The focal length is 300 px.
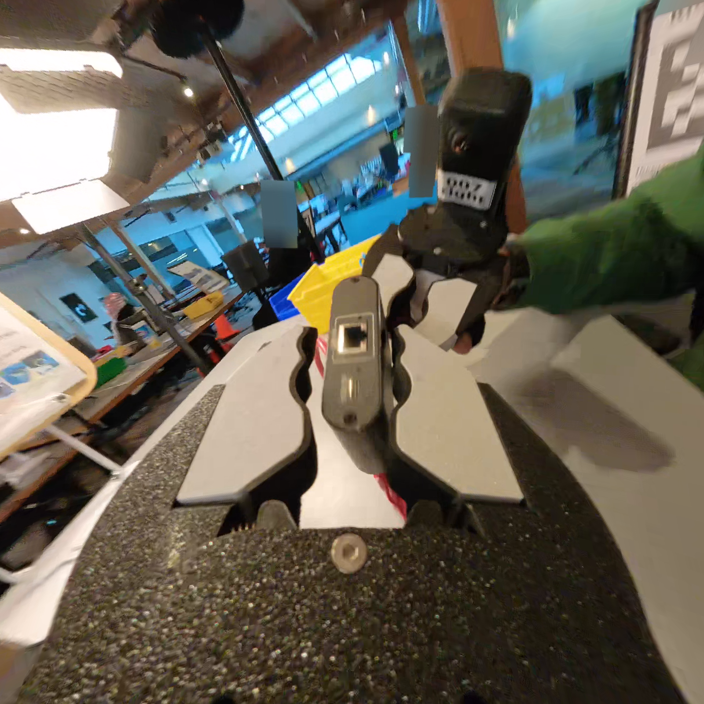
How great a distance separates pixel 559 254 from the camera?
28.8 cm

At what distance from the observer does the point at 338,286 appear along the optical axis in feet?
0.45

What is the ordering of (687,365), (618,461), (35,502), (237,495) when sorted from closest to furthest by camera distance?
(237,495) < (618,461) < (687,365) < (35,502)

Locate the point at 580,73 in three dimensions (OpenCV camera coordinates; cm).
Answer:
(224.5, -273.5, 290.5)

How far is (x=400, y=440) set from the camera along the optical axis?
74 mm

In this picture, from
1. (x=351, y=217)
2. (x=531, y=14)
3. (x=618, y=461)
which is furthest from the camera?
(x=531, y=14)

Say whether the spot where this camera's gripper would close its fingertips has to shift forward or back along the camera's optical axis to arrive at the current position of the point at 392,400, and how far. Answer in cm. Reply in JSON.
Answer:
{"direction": "back", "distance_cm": 2.5}

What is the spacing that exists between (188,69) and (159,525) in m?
6.31

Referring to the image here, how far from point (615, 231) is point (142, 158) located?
0.82 metres

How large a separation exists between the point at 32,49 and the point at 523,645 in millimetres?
704

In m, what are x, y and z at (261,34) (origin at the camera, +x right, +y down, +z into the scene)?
(-1.329, -4.653, 4.326)

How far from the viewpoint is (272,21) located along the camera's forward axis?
13.761ft

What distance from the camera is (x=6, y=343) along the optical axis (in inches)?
16.02

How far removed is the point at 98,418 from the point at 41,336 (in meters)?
1.30

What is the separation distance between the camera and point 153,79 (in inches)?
164.73

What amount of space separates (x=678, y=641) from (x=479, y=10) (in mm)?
1898

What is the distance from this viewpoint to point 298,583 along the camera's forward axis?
0.05m

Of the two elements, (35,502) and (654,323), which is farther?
(35,502)

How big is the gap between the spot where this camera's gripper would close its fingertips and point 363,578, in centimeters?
10.7

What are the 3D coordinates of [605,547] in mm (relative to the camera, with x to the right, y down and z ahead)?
(46, 36, 54)

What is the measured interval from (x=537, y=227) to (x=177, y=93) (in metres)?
6.73

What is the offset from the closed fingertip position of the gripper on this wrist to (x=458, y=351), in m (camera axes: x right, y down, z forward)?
(0.080, 0.009, 0.078)

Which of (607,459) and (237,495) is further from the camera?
(607,459)

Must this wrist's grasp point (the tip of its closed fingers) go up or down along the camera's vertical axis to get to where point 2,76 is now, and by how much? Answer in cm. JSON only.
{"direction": "up", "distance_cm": 32.3}

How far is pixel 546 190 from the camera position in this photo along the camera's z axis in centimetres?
342.0

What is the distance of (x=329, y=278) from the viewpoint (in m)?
0.76

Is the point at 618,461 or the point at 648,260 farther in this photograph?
the point at 648,260
